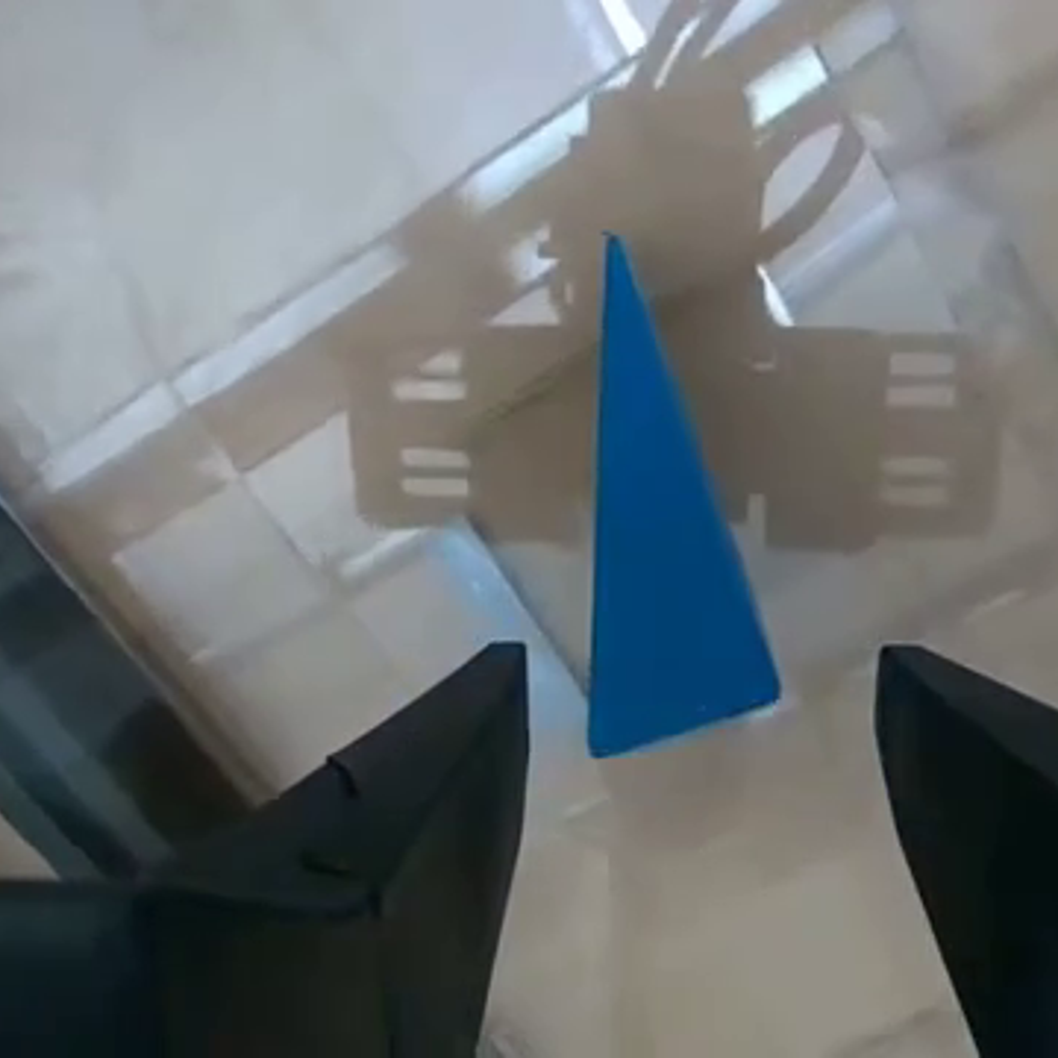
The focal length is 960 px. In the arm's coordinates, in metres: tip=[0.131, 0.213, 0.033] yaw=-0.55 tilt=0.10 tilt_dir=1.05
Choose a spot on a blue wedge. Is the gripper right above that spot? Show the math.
Blue wedge: pixel (653, 559)
Where the gripper would land: (697, 676)
Offset right in the image ≈ -0.006 m
Offset up in the image ≈ 0.015 m
Image right, in the arm's axes = (cos(yaw), sin(yaw)) = (cos(-0.55), sin(-0.55)) = (0.853, -0.523)
Image up, in the arm's axes = (-sin(yaw), cos(yaw)) = (0.523, 0.853)
Move = offset right * image right + offset up * image up = -0.006 * (0.853, -0.523) + 0.015 * (0.523, 0.853) = (0.003, 0.016) m
Target = tip + move = (0.131, 0.213) + (0.003, 0.016) = (0.134, 0.229) m
Length of the move = sqrt(0.003^2 + 0.016^2) = 0.016 m
Lined up (within 0.02 m)? 0.016 < 0.02, so yes
